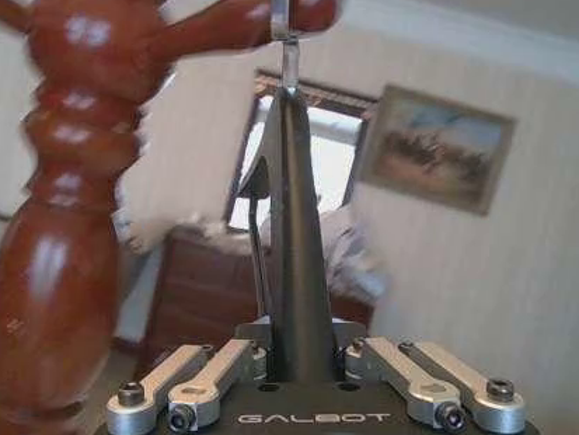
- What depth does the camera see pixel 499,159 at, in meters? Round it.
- roughly 3.4 m
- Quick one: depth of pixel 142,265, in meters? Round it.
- roughly 3.1 m
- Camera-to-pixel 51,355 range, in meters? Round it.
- roughly 0.3 m
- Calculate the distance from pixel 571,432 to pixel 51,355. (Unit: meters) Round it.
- roughly 3.9 m
